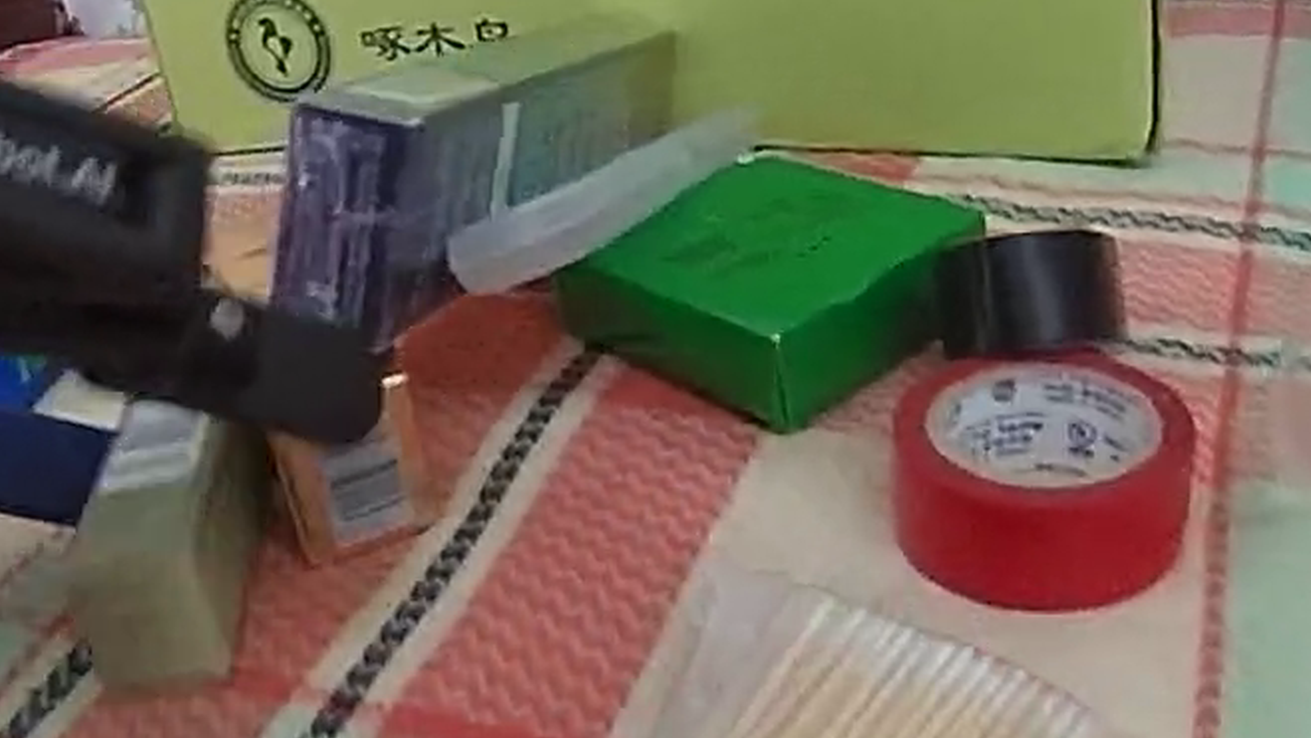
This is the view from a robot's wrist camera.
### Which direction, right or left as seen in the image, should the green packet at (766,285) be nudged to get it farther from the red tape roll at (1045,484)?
left

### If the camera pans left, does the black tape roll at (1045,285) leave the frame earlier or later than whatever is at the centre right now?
earlier

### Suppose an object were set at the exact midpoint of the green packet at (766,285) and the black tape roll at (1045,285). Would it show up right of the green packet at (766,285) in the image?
yes

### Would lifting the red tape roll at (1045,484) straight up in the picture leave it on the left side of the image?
no

